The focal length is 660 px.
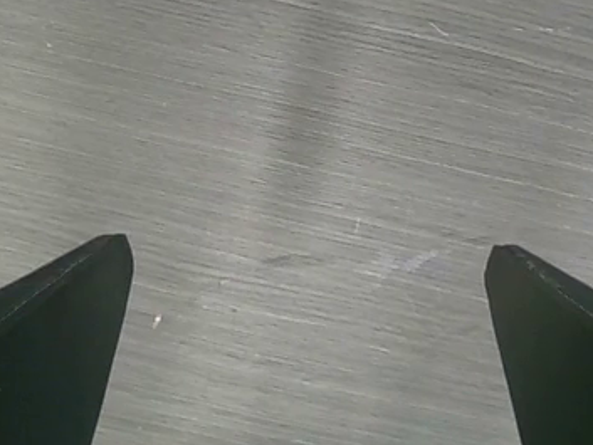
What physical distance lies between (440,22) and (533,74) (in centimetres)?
5.8

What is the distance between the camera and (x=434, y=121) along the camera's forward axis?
1.160 feet

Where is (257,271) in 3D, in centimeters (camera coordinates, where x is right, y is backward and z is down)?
(-2.1, -37.3, 2.7)

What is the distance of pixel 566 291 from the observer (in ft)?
0.35

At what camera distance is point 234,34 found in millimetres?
350

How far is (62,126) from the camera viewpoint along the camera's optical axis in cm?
36.3

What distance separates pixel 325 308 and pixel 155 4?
7.53 inches

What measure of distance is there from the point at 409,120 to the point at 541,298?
251 mm

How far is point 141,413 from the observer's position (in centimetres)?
39.1

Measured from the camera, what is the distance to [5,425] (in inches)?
3.72

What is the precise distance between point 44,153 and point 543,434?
320 mm

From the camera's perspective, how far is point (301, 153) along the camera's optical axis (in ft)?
1.18

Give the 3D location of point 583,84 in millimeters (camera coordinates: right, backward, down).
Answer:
(156, -346, -75)

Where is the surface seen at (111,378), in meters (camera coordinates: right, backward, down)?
(-0.106, -0.388, 0.089)

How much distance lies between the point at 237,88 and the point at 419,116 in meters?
0.10

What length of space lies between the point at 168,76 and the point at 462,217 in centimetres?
17.9

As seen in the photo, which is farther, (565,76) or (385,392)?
(385,392)

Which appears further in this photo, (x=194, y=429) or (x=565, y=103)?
(x=194, y=429)

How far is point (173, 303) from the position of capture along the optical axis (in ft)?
1.24

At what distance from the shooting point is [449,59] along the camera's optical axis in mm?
347
